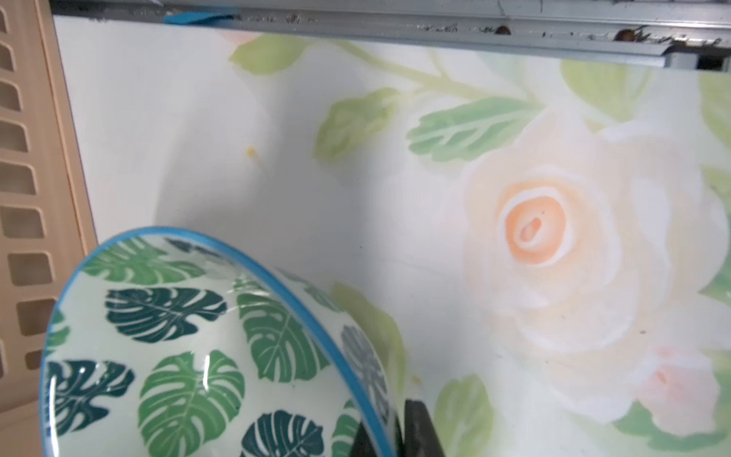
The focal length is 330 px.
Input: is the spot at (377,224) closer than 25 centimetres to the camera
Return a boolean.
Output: true
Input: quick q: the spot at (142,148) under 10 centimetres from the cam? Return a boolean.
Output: false
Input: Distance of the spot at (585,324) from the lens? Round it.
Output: ~11 centimetres
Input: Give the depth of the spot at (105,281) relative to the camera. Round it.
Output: ~12 centimetres
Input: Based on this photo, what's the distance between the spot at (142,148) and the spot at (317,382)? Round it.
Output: ~14 centimetres
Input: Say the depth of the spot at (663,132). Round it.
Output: ~11 centimetres
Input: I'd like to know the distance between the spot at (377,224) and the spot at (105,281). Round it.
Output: ~10 centimetres
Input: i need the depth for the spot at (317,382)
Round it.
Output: ~14 centimetres
